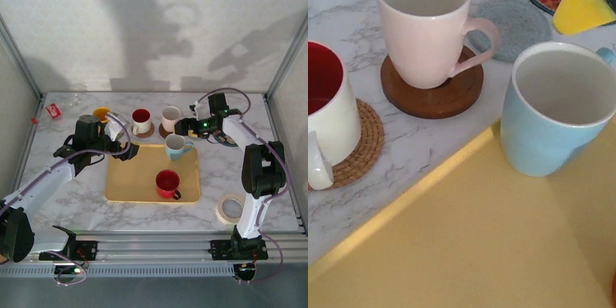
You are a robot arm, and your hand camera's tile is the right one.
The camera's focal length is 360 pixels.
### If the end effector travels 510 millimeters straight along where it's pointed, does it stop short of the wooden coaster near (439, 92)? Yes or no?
No.

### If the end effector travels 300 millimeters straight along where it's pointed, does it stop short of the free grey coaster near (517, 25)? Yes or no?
Yes.

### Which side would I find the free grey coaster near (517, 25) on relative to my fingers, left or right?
right

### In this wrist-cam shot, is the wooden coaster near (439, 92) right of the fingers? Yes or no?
No.

